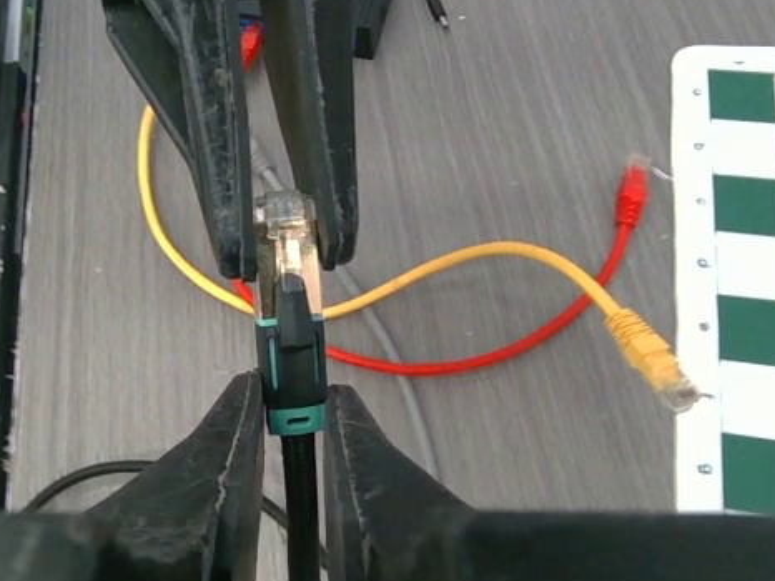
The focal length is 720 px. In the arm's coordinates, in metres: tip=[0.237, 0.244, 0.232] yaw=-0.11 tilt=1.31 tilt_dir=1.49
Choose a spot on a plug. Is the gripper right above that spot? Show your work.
Plug: at (286, 243)
Going straight down, the gripper lands at: (295, 396)
Gap right in the image ≈ 0.002 m
Gap up in the image ≈ 0.016 m
Image right, in the arm's axes = (cos(yaw), sin(yaw)) = (cos(-0.11), sin(-0.11)) = (0.994, -0.110)
Image up, in the arm's axes = (-sin(yaw), cos(yaw)) = (0.110, 0.994)
Move = gap right × image right + gap up × image up = 0.002 × (0.994, -0.110) + 0.016 × (0.110, 0.994) = (0.004, 0.016) m
New position = tip + move = (0.237, 0.244) + (0.004, 0.016) = (0.241, 0.260) m
Distance to move = √(0.004² + 0.016²) = 0.016 m
Lined up (within 0.02 m)? 0.016 < 0.02, so yes
